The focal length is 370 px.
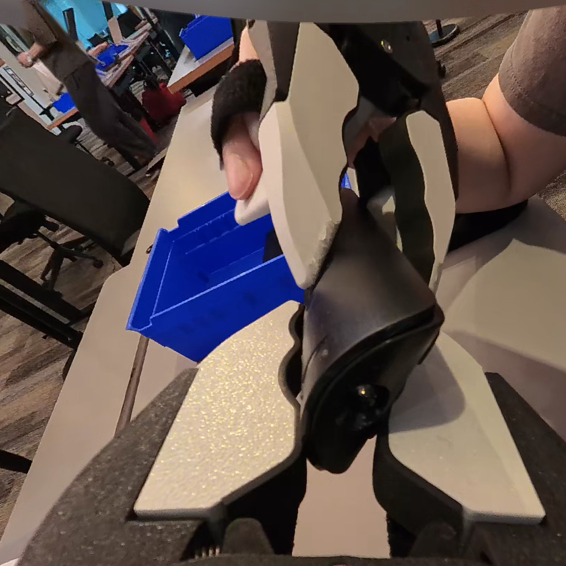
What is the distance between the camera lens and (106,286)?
0.87 m

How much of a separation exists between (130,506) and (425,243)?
0.12m

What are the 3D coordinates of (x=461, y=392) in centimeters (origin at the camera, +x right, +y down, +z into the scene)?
(4.2, 2.6, 7.9)

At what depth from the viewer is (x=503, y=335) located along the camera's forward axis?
1.020 ft

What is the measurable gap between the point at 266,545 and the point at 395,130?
15.4cm

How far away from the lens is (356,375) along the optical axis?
0.07 metres

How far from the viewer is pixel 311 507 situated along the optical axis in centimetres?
30.3

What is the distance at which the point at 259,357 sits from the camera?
99 mm

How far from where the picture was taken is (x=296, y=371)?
101mm

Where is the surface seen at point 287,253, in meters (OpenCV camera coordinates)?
(0.003, -0.008, 0.120)

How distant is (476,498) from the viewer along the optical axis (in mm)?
56

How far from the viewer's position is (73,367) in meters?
0.70

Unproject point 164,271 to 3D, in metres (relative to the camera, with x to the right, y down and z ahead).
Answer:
(-0.163, -0.011, 0.578)

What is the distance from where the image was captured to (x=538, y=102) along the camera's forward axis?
0.28 meters
